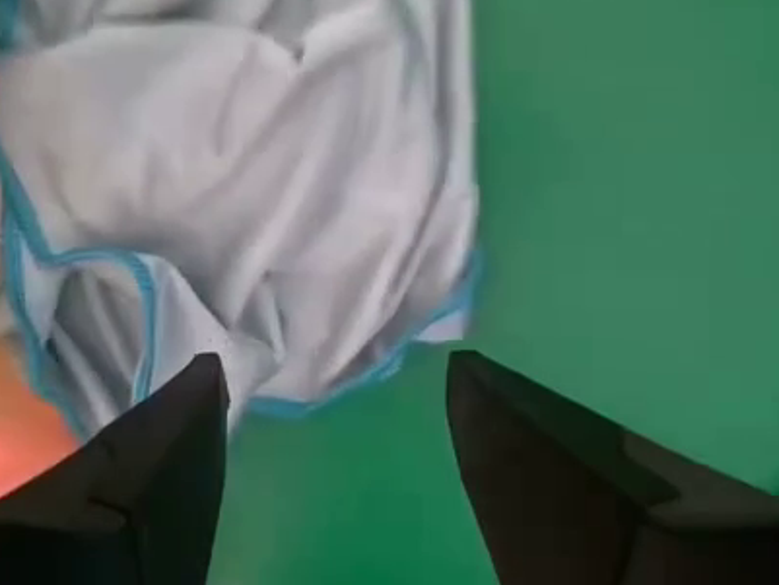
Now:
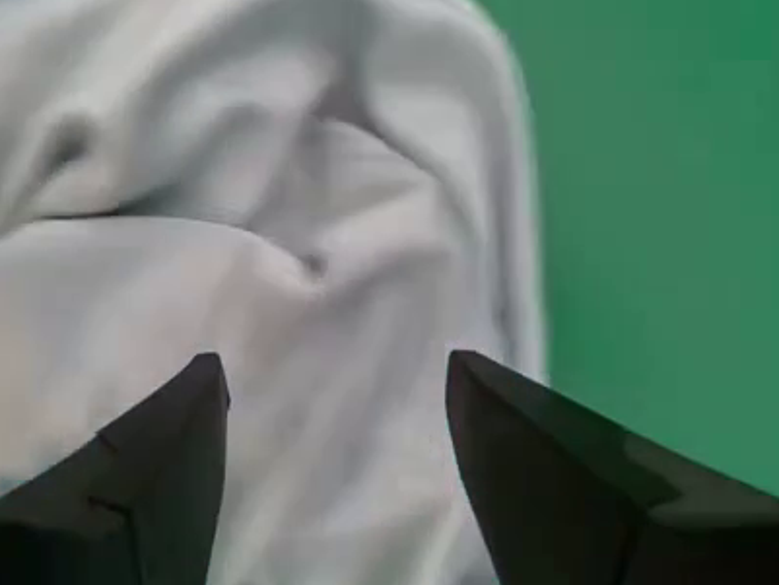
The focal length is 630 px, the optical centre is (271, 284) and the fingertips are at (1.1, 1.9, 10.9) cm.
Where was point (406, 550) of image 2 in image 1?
[362, 282]
